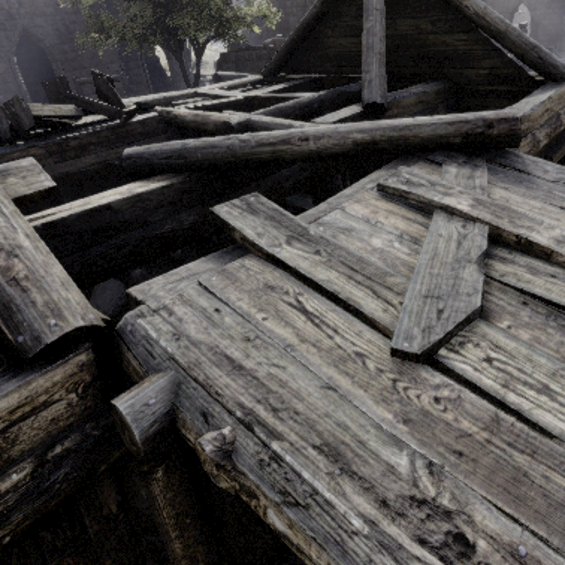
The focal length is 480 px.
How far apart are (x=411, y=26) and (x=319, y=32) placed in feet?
9.52

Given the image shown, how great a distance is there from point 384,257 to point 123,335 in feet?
6.20

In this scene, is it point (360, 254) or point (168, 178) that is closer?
point (360, 254)

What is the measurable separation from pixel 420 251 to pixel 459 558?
217cm

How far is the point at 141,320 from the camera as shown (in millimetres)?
3247

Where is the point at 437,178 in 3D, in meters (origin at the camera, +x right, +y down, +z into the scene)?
(1.54, -1.03, 4.48)

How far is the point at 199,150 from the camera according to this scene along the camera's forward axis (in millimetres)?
5911

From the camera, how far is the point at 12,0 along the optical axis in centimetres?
2125

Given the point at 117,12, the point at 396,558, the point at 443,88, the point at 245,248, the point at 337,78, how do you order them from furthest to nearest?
1. the point at 117,12
2. the point at 337,78
3. the point at 443,88
4. the point at 245,248
5. the point at 396,558

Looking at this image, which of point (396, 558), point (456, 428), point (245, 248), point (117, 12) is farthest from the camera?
point (117, 12)

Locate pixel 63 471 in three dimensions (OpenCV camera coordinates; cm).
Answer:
(-118, 102, 307)

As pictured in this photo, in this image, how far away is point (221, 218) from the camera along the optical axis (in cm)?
396

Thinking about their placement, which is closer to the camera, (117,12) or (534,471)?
(534,471)

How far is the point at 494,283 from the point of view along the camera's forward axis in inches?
133

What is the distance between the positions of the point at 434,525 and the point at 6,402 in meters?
2.25

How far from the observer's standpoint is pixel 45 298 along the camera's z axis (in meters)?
3.06

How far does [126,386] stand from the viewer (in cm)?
332

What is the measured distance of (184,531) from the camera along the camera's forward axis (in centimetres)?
385

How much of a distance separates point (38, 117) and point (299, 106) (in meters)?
4.49

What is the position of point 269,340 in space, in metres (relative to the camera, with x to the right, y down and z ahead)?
(-0.05, 0.33, 3.06)

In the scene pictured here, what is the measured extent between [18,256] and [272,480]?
202cm

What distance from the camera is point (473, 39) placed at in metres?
8.83

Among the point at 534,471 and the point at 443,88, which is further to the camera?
the point at 443,88
